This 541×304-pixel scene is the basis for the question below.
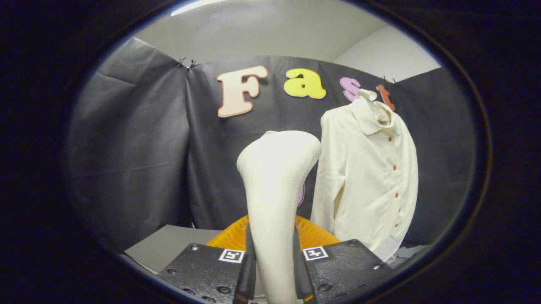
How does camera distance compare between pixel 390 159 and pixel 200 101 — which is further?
pixel 200 101

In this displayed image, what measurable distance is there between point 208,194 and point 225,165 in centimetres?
17.2

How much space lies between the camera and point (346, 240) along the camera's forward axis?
0.25m

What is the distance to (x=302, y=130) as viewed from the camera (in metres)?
0.62

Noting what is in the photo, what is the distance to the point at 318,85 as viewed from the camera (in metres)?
0.65

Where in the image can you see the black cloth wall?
(139,160)

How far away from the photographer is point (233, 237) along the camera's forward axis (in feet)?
0.29

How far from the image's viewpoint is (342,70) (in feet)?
2.33

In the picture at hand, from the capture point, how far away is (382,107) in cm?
34.3

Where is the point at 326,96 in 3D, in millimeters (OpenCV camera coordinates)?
(294, -388, 656)

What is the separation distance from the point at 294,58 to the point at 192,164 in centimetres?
91.4

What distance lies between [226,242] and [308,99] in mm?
730

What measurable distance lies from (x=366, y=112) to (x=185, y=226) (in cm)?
81.7

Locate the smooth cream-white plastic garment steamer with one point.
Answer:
(276, 177)

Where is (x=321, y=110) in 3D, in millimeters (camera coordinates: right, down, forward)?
(249, -276, 644)

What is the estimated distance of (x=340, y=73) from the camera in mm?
701

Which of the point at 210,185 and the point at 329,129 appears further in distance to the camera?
the point at 210,185

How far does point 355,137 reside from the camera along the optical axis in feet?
0.96

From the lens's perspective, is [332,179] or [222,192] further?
[222,192]
